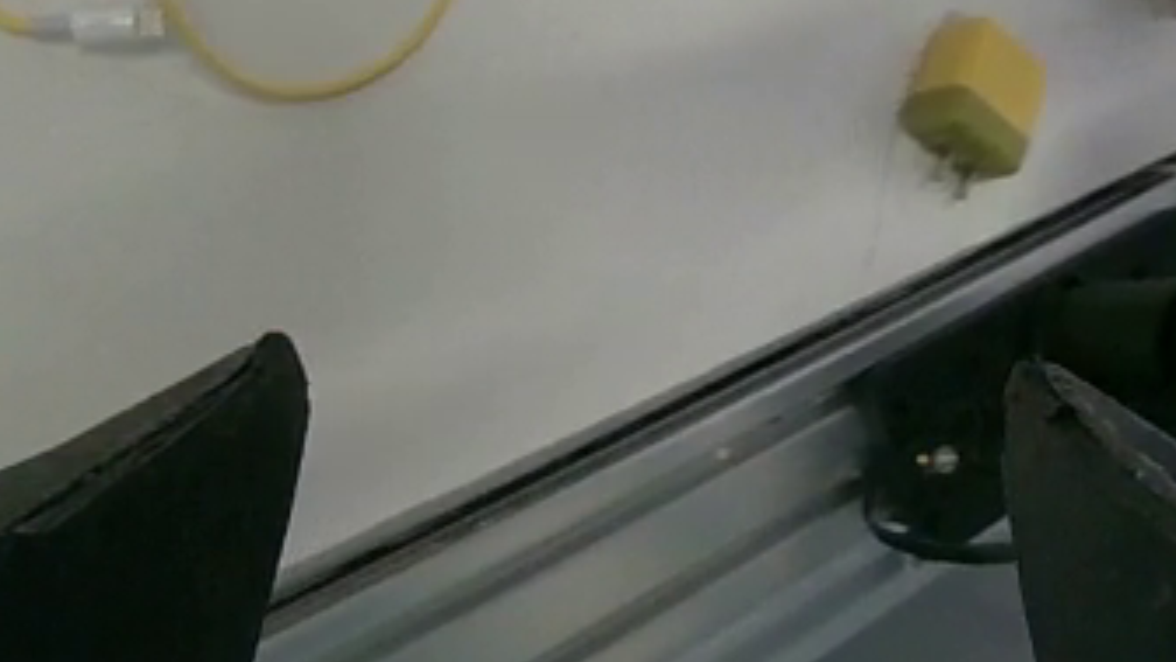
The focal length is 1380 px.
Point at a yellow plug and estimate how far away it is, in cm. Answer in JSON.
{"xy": [974, 92], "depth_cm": 47.9}
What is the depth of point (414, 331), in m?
0.376
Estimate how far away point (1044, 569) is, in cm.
13.1
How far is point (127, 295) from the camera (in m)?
0.333
